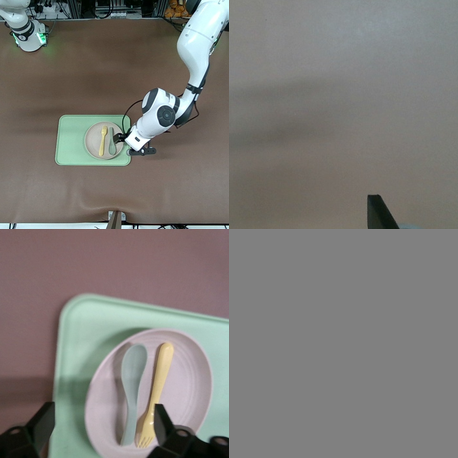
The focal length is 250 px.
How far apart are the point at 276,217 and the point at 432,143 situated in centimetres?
41.8

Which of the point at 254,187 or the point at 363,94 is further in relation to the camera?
the point at 254,187

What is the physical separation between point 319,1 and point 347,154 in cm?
34.1

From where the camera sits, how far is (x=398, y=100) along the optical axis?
572mm

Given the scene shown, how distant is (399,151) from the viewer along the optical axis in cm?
60.0

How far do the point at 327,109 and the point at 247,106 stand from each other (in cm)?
18.4

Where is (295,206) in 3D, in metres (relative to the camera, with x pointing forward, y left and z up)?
(0.623, 0.121, -0.229)

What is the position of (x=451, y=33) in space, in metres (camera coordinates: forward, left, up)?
(0.543, -0.218, 0.166)

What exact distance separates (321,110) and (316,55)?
122 millimetres

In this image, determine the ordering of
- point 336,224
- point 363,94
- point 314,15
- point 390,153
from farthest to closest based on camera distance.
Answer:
point 336,224 > point 390,153 > point 363,94 > point 314,15

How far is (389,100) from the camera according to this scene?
1.871ft

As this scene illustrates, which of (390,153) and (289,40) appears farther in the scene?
(390,153)

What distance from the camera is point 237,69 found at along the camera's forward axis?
535 mm

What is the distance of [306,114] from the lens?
56.8 cm

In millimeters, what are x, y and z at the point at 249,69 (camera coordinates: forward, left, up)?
(536, 208, 100)

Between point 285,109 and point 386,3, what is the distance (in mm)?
311

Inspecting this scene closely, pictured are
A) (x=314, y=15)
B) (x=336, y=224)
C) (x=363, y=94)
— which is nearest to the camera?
(x=314, y=15)

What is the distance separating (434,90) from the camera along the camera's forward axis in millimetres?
570

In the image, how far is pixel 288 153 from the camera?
1.931 ft

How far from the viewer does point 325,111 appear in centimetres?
56.9

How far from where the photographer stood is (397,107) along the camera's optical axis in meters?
0.575

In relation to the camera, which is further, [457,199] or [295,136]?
[457,199]

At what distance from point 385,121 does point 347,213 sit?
0.249m
